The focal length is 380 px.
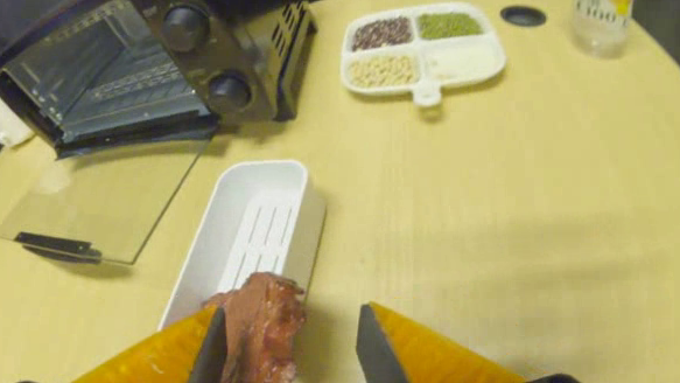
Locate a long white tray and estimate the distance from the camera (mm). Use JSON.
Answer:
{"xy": [253, 228], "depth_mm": 263}

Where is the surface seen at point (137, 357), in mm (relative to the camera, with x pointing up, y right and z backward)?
(-62, -61, -94)

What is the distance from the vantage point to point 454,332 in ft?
0.611

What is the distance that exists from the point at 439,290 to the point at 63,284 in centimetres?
33.4

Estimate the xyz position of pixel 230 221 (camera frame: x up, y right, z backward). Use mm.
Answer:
(-25, -77, -259)

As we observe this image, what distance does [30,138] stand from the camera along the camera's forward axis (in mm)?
557

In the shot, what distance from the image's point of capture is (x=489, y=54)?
1.030 ft

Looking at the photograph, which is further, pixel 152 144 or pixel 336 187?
pixel 152 144

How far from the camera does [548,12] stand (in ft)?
1.148

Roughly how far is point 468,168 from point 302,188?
0.118 metres

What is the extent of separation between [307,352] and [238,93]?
0.754 feet

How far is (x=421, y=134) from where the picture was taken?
0.289 meters

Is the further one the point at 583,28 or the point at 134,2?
the point at 583,28

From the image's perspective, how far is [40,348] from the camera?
9.23 inches

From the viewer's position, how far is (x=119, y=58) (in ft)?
1.601

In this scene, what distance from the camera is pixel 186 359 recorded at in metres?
0.100

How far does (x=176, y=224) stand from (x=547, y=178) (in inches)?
11.49

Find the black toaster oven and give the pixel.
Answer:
(154,54)

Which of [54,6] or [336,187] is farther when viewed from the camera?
[54,6]
